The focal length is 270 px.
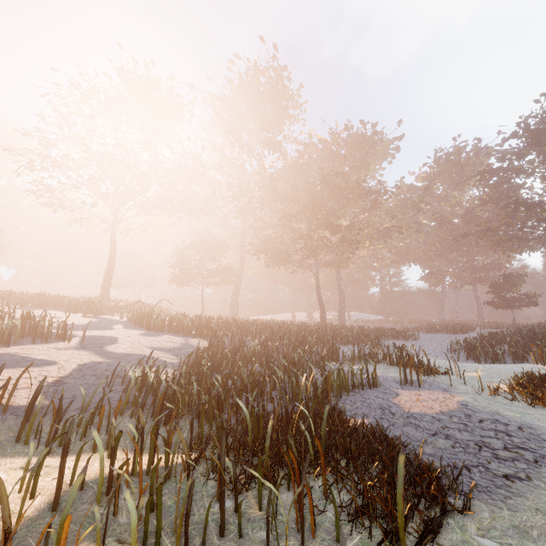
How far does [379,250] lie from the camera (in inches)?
2250

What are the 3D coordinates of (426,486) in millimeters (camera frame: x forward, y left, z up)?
(3953, -2230, -3095)

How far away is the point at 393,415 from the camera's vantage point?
7.21m

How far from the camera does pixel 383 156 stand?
4509 centimetres

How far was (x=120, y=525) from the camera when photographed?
11.7 feet

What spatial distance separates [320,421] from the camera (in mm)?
6645

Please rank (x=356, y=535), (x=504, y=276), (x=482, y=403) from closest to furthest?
(x=356, y=535) < (x=482, y=403) < (x=504, y=276)

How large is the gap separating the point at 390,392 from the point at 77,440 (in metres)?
8.83

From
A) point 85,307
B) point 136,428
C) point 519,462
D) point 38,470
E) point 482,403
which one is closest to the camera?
point 38,470

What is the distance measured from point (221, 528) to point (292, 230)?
101ft

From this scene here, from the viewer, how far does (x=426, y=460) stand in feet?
16.0

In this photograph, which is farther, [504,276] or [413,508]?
[504,276]

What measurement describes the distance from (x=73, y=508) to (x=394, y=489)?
179 inches

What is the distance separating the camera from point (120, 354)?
11.8 meters

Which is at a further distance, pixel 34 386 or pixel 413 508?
pixel 34 386

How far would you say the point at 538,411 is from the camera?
22.7 feet

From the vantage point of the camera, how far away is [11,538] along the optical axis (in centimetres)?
245

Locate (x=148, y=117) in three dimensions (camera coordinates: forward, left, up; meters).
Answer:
(30.44, 13.84, 17.36)

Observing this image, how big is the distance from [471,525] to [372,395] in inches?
234

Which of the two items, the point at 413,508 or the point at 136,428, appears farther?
the point at 136,428

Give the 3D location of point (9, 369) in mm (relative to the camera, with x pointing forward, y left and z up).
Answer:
(7949, 7664, -2819)

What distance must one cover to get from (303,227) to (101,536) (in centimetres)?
4489

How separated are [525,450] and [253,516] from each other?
202 inches
